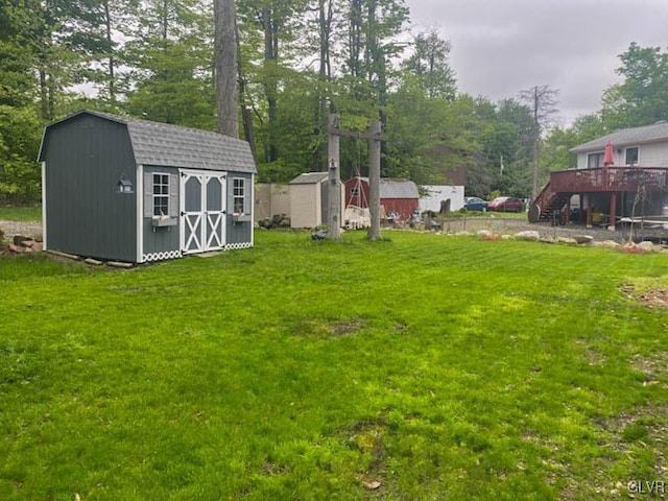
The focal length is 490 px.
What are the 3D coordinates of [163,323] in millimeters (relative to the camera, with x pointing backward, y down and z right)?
(-5398, 797, -1875)

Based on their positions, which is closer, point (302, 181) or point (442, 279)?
point (442, 279)

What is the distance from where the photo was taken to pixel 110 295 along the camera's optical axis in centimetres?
672

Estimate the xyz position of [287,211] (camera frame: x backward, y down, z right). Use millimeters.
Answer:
(-19938, -1588, -1885)

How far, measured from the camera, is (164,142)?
10.0 metres

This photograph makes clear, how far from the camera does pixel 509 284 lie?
7.94m

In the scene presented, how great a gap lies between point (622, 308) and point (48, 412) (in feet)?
21.3

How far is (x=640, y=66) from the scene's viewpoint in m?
40.7

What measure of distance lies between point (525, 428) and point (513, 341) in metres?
1.84

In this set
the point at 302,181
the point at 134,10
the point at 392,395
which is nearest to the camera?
the point at 392,395

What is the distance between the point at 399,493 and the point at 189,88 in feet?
66.2

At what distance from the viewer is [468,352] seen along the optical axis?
15.1ft

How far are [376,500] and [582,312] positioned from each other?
15.4 feet

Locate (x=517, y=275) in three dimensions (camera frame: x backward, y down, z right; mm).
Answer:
(-8898, 444, 3318)

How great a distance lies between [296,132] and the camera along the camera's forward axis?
23281mm

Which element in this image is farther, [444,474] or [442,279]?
[442,279]

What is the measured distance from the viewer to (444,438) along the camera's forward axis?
307 cm

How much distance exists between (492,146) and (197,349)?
162 feet

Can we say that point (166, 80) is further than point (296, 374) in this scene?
Yes

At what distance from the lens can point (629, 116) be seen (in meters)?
39.7

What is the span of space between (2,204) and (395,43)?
65.8ft

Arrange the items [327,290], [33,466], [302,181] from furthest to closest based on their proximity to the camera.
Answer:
[302,181] > [327,290] > [33,466]

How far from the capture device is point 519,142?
5116cm
